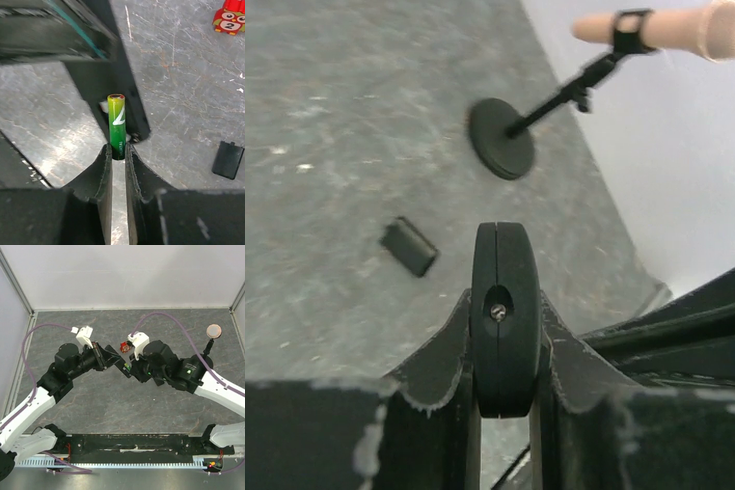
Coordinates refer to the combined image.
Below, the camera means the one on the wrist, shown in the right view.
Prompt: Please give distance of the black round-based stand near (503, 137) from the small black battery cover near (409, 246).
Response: Just about 218 mm.

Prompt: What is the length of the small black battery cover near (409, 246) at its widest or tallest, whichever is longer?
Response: That's around 60 mm.

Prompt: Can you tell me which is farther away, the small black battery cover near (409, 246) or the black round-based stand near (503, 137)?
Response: That would be the black round-based stand.

